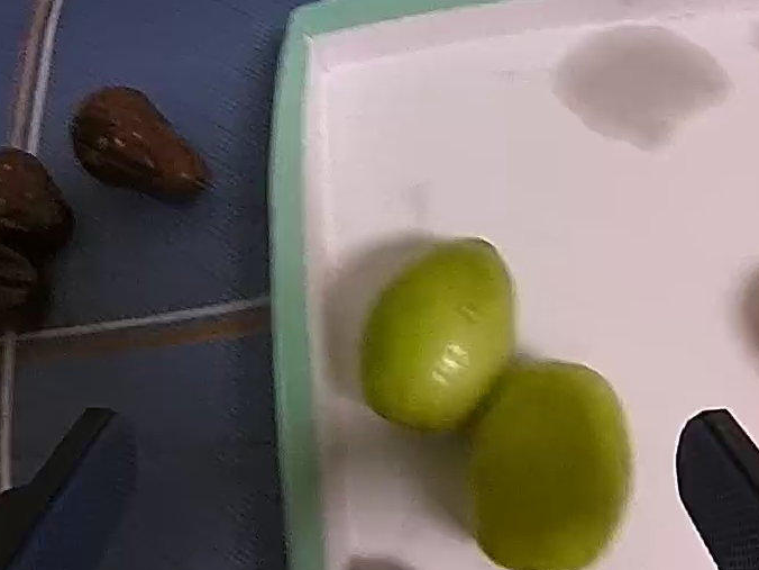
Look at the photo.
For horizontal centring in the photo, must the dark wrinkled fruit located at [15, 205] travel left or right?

right

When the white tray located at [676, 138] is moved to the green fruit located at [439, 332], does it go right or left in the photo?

left

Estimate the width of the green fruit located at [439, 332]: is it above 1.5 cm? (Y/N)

Y

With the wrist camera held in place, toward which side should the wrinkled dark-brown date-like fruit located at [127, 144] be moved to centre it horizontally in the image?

right

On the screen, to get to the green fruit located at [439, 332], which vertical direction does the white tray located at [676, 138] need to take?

down

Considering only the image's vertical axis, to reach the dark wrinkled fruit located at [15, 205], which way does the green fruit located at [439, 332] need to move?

up

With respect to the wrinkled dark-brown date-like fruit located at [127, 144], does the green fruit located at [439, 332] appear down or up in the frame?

down

